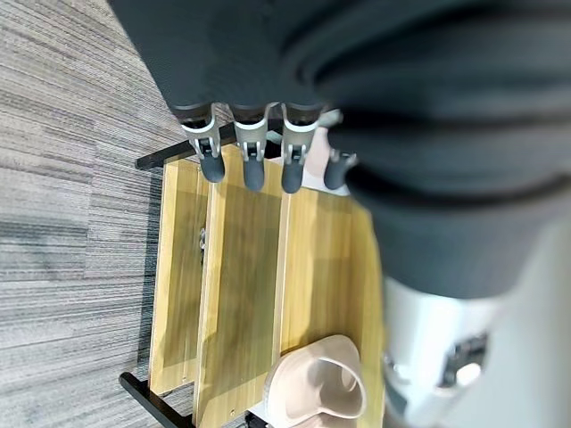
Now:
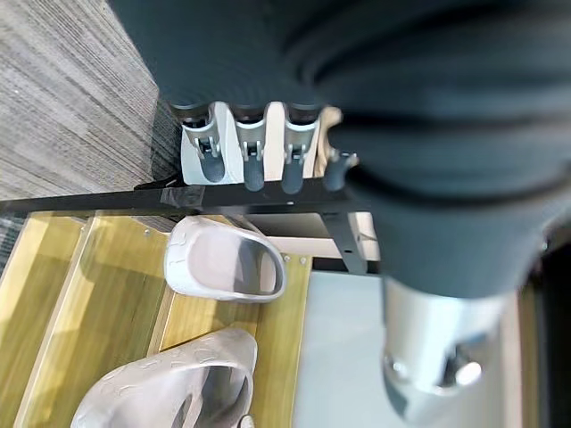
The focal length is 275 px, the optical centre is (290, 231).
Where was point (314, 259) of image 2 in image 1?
hidden
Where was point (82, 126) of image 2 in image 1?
hidden
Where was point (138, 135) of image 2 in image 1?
hidden
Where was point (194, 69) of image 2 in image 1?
on the gripper
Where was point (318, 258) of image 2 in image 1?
hidden
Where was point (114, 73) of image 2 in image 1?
hidden
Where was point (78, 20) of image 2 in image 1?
out of view
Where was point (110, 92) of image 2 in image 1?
hidden
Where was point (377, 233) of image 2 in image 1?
on the gripper
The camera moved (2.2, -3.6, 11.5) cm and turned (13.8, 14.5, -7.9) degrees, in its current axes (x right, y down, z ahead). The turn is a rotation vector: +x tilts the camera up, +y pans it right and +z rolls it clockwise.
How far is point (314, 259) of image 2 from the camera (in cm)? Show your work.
In image 1: hidden, so can't triangulate
Depth ≈ 46.7 cm
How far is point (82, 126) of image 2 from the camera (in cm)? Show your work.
In image 1: hidden, so can't triangulate
Depth ≈ 59.7 cm
